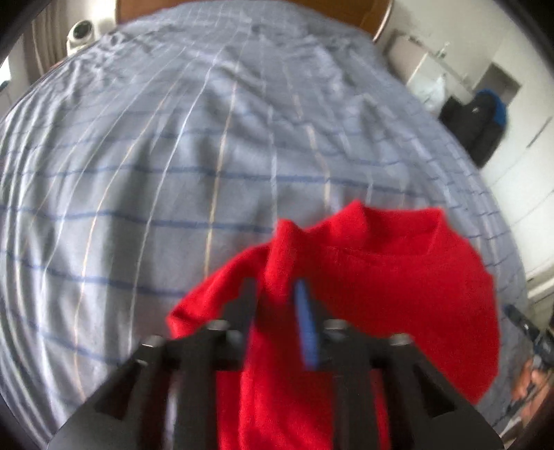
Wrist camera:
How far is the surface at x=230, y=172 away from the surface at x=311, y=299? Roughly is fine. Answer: Around 0.12 m, point to point.
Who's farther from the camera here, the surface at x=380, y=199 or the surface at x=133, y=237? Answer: The surface at x=380, y=199 is the farther one.
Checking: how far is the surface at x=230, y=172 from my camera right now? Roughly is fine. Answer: That's 0.17 m.
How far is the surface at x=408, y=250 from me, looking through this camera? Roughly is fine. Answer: It's 0.17 m away.
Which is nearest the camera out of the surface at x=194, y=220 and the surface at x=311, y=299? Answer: The surface at x=311, y=299, it seems.
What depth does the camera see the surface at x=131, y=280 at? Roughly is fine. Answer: I'd estimate 0.11 m.
